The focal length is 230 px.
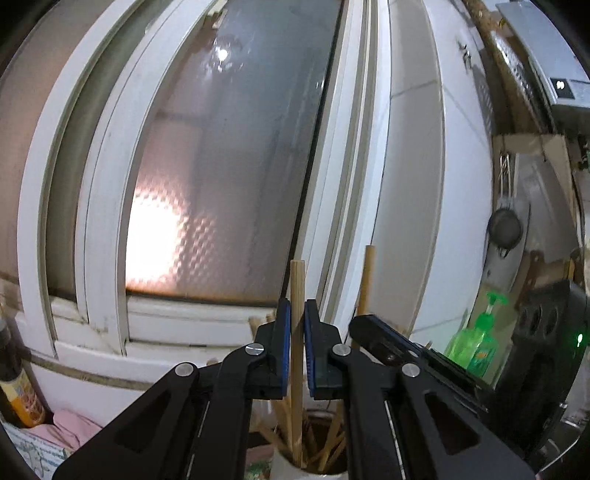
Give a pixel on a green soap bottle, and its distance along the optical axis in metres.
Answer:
(476, 343), 0.266 metres

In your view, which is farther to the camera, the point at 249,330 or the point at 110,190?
the point at 249,330

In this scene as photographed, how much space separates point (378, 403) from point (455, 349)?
0.395 metres

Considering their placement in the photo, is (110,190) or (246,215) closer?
(110,190)

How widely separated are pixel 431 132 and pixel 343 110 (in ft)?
0.503

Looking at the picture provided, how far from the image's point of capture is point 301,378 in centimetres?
10.7

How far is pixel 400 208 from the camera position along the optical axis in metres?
0.265

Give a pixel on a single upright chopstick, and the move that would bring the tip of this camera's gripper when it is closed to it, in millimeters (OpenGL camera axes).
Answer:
(297,288), offset (2, 14, 17)

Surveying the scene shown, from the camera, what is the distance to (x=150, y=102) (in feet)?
0.529

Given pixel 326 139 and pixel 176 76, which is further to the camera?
pixel 326 139

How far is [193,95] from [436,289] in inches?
15.98

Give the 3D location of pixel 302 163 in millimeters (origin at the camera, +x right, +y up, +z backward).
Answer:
(13, 128, -333)

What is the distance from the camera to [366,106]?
0.294 meters

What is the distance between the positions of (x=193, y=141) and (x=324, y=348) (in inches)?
11.18

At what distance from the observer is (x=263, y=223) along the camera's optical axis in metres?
0.321

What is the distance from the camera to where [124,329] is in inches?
8.01

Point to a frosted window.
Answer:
(221,177)

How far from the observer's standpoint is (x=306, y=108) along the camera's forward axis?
31.7cm

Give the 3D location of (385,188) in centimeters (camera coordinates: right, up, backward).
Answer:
(12.7, 8.1, -29.1)

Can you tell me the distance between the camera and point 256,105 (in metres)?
0.281

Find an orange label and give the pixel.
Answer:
[17,380]

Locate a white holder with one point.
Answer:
(284, 466)
